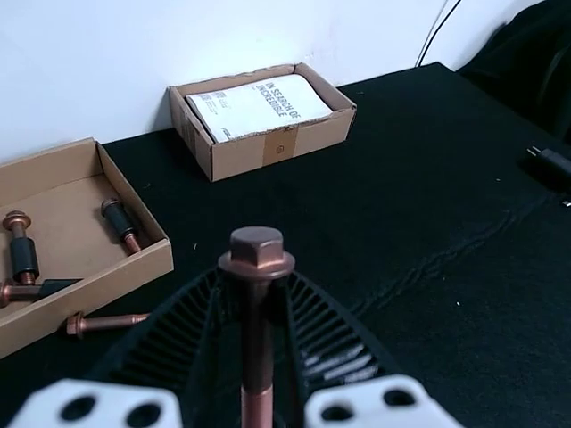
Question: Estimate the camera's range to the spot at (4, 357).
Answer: 27.2cm

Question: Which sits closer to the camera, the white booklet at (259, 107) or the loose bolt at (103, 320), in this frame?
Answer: The loose bolt

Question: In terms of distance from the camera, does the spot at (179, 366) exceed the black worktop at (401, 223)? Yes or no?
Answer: No

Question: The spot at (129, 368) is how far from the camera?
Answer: 8.5cm

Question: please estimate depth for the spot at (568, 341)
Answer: 34.1cm

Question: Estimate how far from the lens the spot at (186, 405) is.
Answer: 7.6cm

